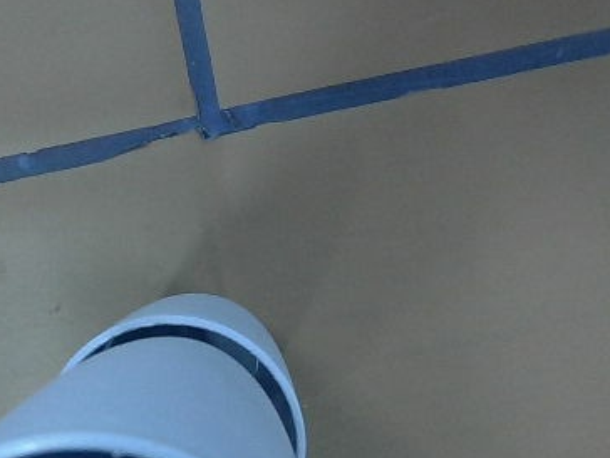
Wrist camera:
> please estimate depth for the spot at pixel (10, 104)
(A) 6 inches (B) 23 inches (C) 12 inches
C
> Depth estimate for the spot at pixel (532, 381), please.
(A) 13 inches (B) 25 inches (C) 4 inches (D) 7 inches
A
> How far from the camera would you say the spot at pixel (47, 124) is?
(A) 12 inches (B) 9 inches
A
